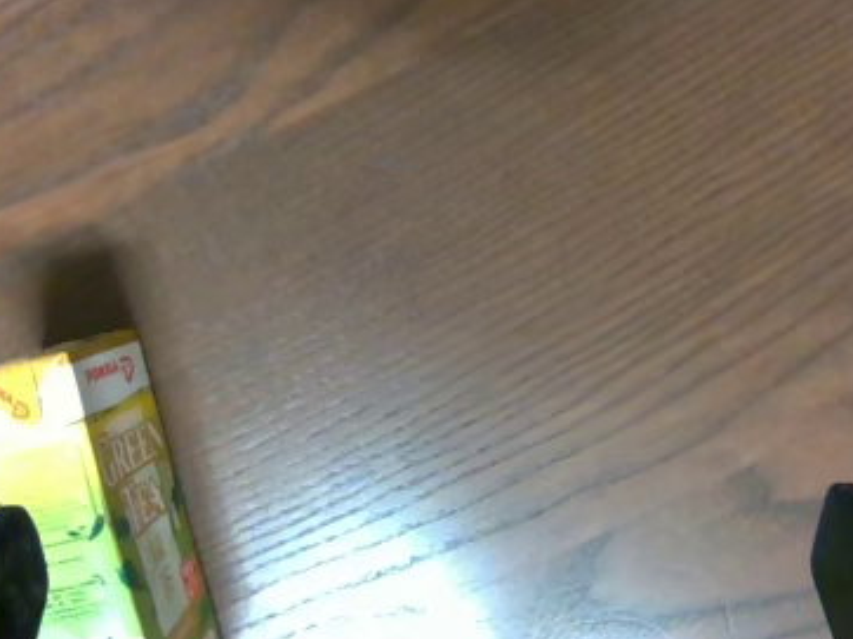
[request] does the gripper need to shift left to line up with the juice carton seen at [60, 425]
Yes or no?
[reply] Yes.
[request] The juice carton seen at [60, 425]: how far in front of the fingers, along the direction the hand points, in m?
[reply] 0.112 m.
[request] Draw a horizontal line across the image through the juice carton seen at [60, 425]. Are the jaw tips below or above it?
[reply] Below.
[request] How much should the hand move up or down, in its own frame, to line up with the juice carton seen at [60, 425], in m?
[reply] Down: 0.058 m.
